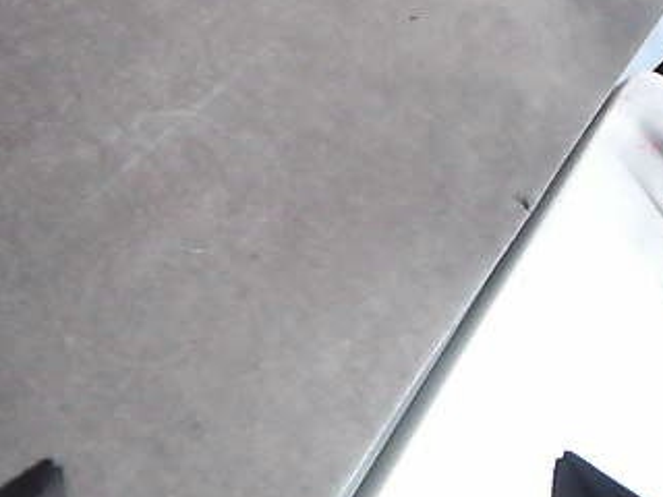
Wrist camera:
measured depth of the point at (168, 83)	383 mm.
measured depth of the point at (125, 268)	345 mm.
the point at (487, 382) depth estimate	414 mm.
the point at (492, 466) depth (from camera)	399 mm.
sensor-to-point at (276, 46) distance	419 mm.
